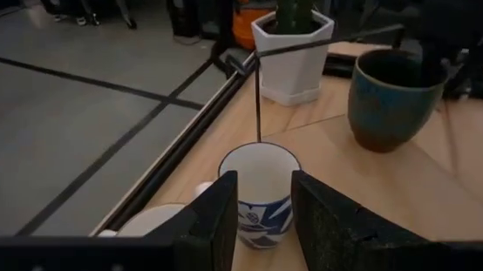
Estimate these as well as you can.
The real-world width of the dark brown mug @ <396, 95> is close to 0.101 m.
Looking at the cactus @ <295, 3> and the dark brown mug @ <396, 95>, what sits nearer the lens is the dark brown mug.
